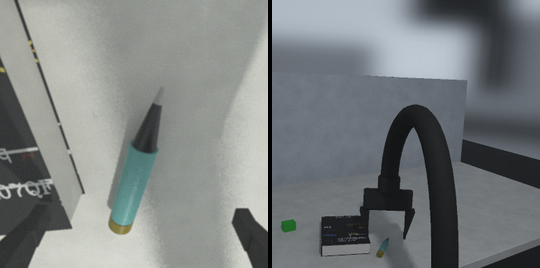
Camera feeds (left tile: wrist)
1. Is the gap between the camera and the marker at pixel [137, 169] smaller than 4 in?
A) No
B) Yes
A)
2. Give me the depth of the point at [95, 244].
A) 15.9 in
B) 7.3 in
B)
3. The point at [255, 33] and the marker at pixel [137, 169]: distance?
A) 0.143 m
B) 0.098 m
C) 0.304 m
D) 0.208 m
B)
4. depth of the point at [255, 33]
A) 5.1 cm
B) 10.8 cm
B)
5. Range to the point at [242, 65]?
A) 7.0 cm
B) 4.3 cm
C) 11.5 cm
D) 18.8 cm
C)
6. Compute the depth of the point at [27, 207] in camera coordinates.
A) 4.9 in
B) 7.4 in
A)
